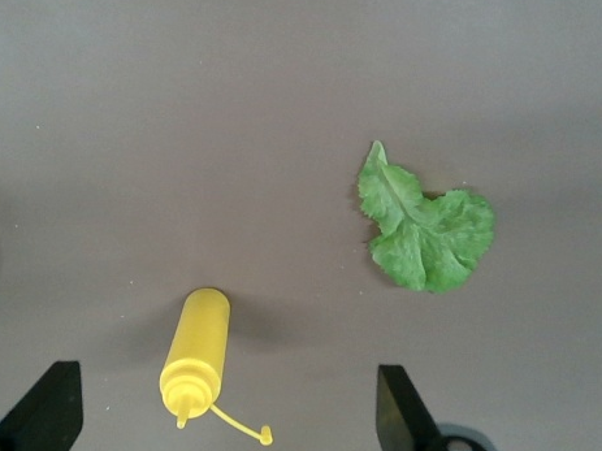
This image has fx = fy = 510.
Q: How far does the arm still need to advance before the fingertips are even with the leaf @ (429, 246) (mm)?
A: About 326 mm.
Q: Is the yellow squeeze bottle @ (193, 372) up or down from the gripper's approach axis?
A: Move down.
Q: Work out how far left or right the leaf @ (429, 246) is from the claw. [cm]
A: 17.3 cm right, roughly.
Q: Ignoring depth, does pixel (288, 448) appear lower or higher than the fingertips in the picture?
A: In the picture, pixel (288, 448) appears lower than the fingertips.
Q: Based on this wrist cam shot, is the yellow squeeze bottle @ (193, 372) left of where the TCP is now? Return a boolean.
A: True
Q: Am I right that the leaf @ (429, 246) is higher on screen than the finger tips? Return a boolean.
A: True.
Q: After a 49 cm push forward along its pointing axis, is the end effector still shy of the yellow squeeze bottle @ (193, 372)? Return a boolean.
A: False
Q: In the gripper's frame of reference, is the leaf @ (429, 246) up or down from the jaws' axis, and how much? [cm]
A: The gripper should go 3.1 cm down.
